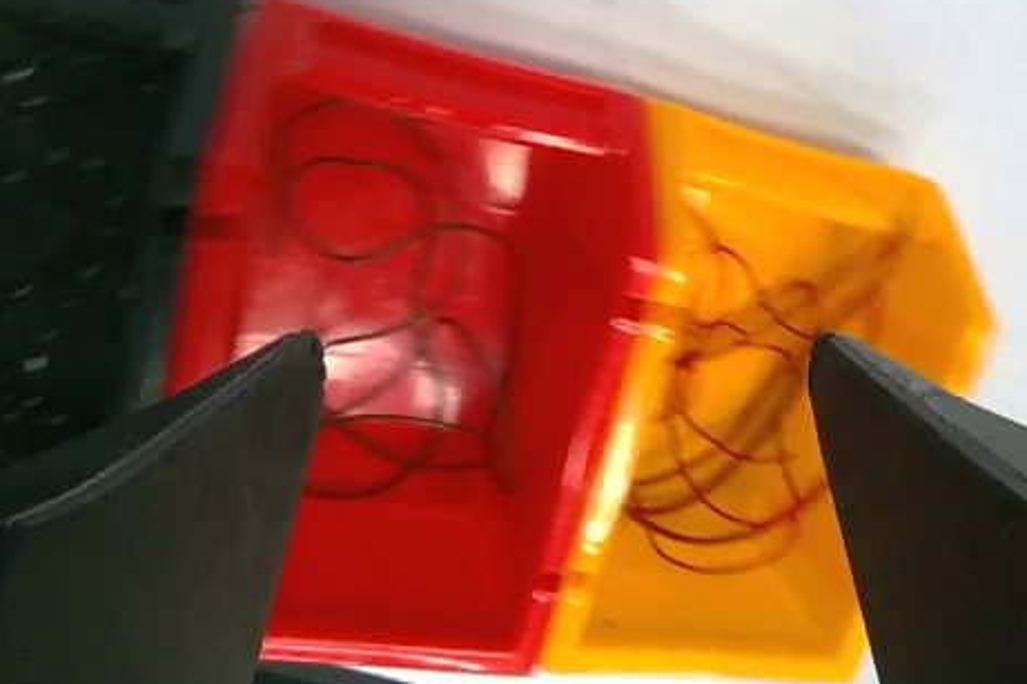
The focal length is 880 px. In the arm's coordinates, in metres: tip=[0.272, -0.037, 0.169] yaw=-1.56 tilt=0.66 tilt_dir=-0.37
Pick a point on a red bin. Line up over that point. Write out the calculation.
Red bin: at (426, 203)
Where the gripper would land: (442, 180)
Offset right in the picture ≈ -0.005 m
Offset up in the picture ≈ -0.008 m
Picture right, in the arm's axes = (cos(yaw), sin(yaw)) = (cos(-1.56), sin(-1.56)) = (0.011, -1.000)
Picture up, in the arm's axes = (-sin(yaw), cos(yaw)) = (1.000, 0.011)
Move = offset right × picture right + offset up × picture up = -0.005 × (0.011, -1.000) + (-0.008) × (1.000, 0.011) = (-0.008, 0.005) m
Goal = tip + move = (0.272, -0.037) + (-0.008, 0.005) = (0.264, -0.032) m
Distance to move = √((-0.008)² + 0.005²) = 0.009 m
Lined up already (within 0.02 m)? 0.009 < 0.02, so yes
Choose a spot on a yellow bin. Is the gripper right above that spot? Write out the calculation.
Yellow bin: at (709, 564)
Where the gripper would land: (442, 180)
Offset right in the picture ≈ 0.089 m
Offset up in the picture ≈ -0.144 m
Picture right, in the arm's axes = (cos(yaw), sin(yaw)) = (cos(-1.56), sin(-1.56)) = (0.011, -1.000)
Picture up, in the arm's axes = (-sin(yaw), cos(yaw)) = (1.000, 0.011)
Move = offset right × picture right + offset up × picture up = 0.089 × (0.011, -1.000) + (-0.144) × (1.000, 0.011) = (-0.143, -0.091) m
Goal = tip + move = (0.272, -0.037) + (-0.143, -0.091) = (0.129, -0.128) m
Distance to move = √((-0.143)² + (-0.091)²) = 0.169 m
Lined up (within 0.02 m)? 0.169 ≥ 0.02, so no
